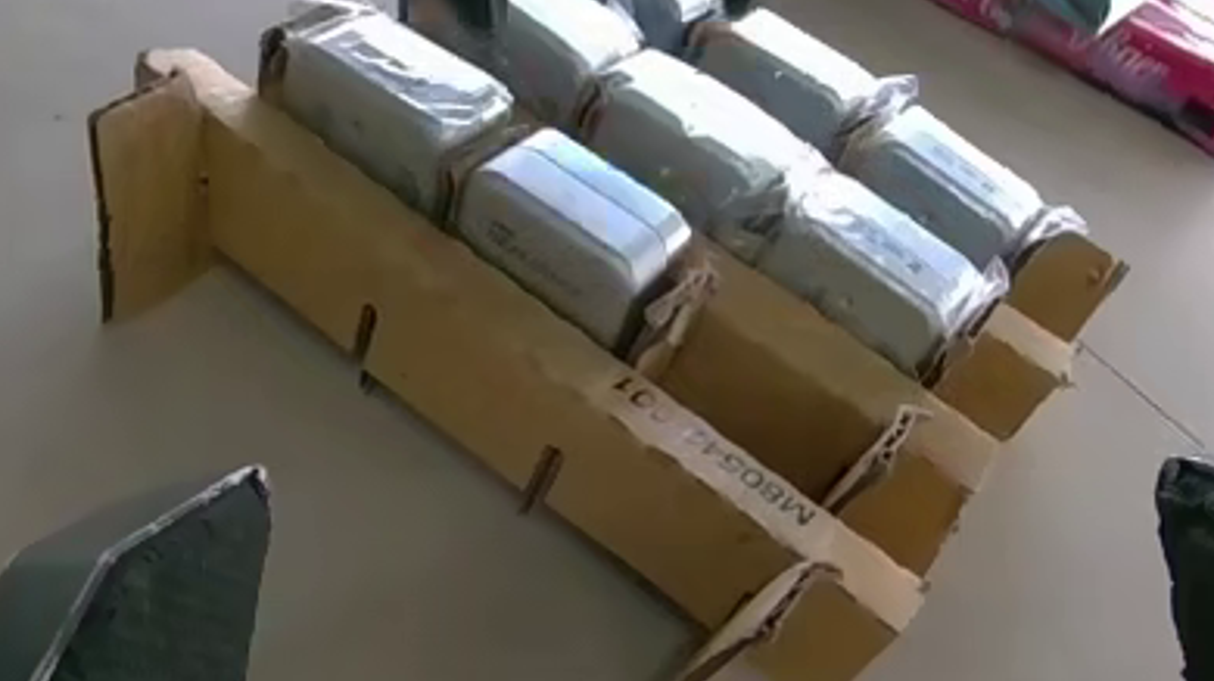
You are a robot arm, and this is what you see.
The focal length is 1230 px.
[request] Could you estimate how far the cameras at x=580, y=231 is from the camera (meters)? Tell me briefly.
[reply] The cameras at x=580, y=231 lies at roughly 0.234 meters from the camera.
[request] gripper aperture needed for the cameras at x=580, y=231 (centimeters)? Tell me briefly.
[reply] To grasp the cameras at x=580, y=231, the gripper must open about 3.0 centimeters.
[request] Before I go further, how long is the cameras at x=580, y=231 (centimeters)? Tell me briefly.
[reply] The longest visible dimension of the cameras at x=580, y=231 is 4.6 centimeters.
